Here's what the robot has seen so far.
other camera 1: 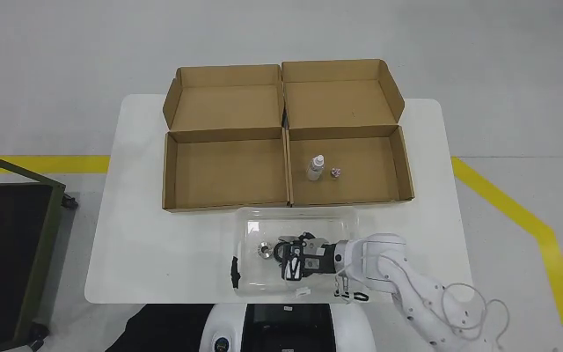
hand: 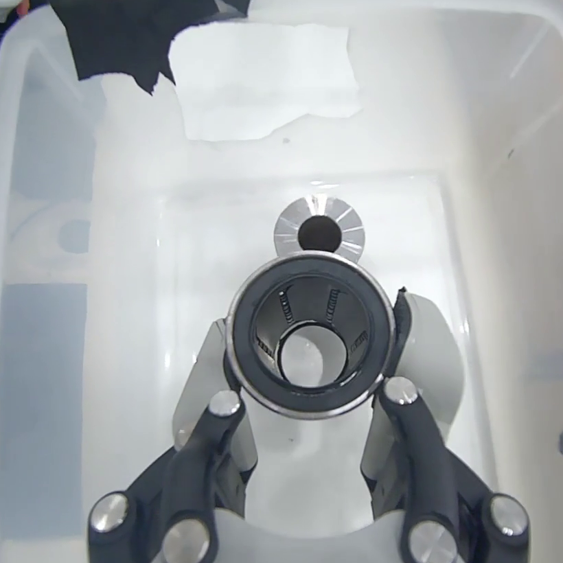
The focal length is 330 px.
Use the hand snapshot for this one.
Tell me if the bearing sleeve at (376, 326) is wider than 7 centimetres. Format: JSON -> {"estimate": false}
